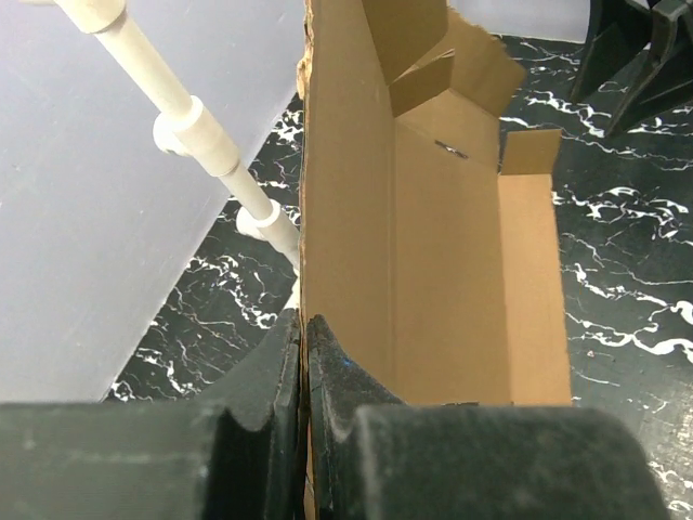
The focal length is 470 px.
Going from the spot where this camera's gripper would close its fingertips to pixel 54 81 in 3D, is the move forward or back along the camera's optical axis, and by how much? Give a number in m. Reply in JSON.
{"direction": "forward", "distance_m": 0.324}

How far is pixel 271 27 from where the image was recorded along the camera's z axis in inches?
28.05

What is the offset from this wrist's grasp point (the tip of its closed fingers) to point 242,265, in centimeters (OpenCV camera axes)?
(-14.0, -1.0, 53.1)

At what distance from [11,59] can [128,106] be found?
0.137 m

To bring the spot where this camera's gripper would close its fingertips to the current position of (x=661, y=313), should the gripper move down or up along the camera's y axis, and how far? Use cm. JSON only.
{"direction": "down", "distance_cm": 3.7}

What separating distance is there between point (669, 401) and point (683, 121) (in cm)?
33.4

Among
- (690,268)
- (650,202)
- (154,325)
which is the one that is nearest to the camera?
(690,268)

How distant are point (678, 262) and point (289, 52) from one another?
61.4cm

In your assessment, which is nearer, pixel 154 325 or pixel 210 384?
pixel 210 384

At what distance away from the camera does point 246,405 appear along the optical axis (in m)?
0.074

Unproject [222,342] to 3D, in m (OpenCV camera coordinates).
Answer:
(-0.172, 0.115, 0.635)

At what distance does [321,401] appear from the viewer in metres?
0.080

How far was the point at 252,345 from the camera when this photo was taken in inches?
24.43

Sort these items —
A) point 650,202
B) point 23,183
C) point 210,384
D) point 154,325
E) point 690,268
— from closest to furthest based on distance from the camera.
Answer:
point 23,183, point 690,268, point 650,202, point 210,384, point 154,325

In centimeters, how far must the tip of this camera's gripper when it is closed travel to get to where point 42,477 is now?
12.0

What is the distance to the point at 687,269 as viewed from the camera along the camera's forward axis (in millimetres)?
517

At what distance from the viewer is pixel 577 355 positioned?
0.508 meters

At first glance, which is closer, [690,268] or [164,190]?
[690,268]

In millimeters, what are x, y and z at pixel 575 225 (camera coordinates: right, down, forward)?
(267, -40, 569)

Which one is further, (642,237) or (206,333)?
(206,333)

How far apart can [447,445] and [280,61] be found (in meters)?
0.804

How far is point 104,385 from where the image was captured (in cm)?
65.1

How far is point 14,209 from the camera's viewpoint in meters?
0.476

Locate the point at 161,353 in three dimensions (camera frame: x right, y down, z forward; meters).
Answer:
(-0.267, 0.135, 0.655)

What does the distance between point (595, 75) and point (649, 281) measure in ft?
0.733

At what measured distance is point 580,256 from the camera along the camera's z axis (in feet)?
1.811

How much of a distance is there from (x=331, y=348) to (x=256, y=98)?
700mm
